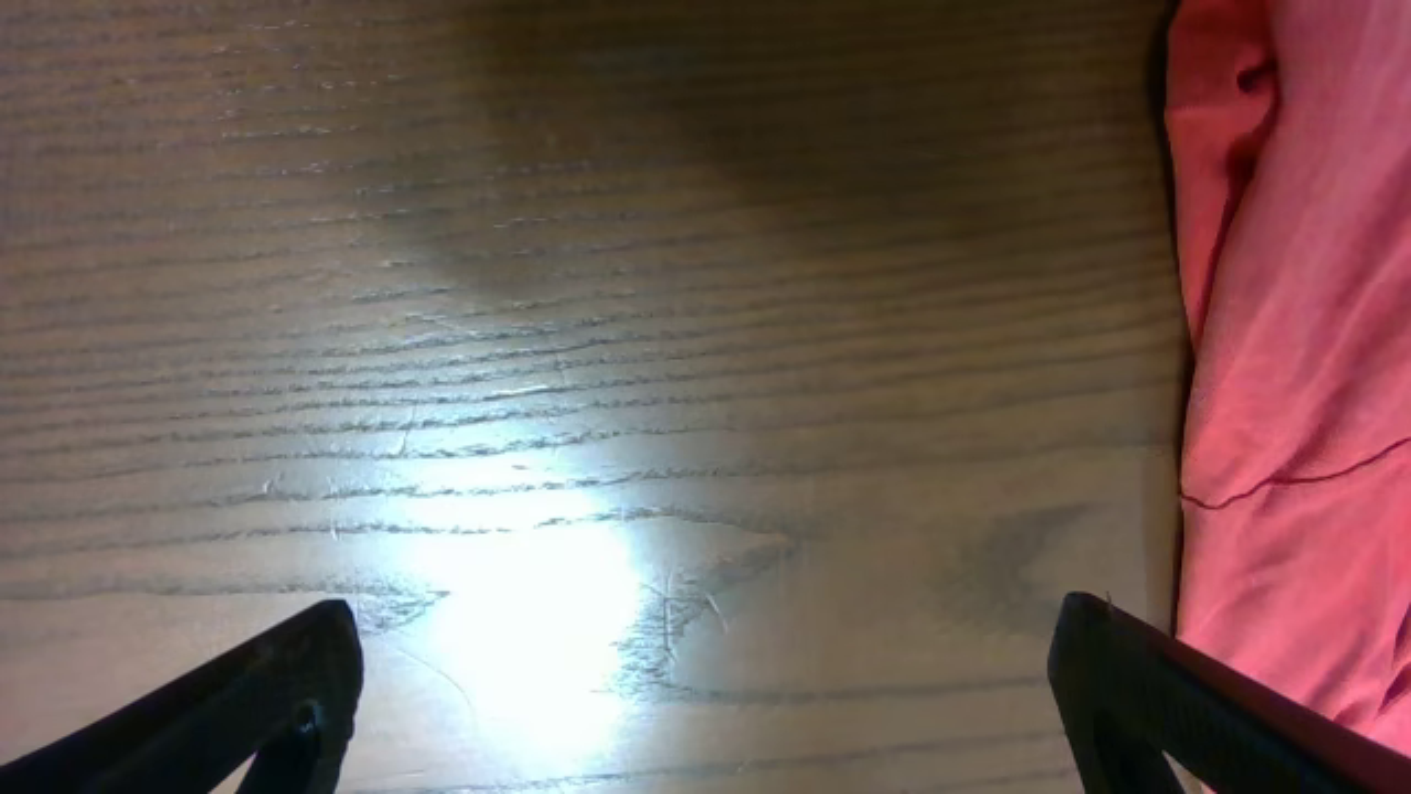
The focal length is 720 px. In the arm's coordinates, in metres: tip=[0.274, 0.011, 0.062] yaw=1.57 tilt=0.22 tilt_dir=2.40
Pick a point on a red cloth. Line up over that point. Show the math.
Red cloth: pixel (1290, 67)
Spot straight below the gripper: (653, 458)
Error right in the picture ≈ 0.119 m
Error up in the picture ≈ 0.083 m
Picture right, in the arm's axes = (cos(yaw), sin(yaw)) = (cos(1.57), sin(1.57)) = (0.001, 1.000)
Picture up, in the arm's axes = (-sin(yaw), cos(yaw)) = (-1.000, 0.001)
Move = error right · picture right + error up · picture up = 0.119 · (0.001, 1.000) + 0.083 · (-1.000, 0.001) = (-0.083, 0.119) m
Target = tip + move = (0.274, 0.011) + (-0.083, 0.119) = (0.191, 0.130) m
Length of the move = √((-0.083)² + 0.119²) = 0.145 m
Already lined up (within 0.02 m)? 0.145 ≥ 0.02, so no
